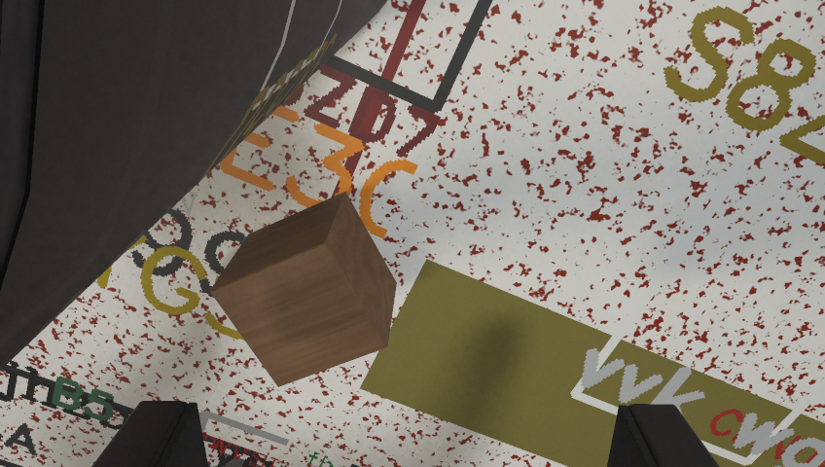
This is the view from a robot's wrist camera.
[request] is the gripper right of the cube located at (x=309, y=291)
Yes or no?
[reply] Yes.
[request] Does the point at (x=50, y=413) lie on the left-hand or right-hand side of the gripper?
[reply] Left.
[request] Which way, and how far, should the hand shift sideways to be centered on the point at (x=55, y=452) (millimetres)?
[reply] 120 millimetres to the left.
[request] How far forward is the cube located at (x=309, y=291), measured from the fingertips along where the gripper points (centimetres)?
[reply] About 3.5 centimetres.
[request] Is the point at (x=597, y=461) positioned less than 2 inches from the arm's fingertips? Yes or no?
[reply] No.
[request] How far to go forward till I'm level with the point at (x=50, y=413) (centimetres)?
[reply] About 7.1 centimetres.
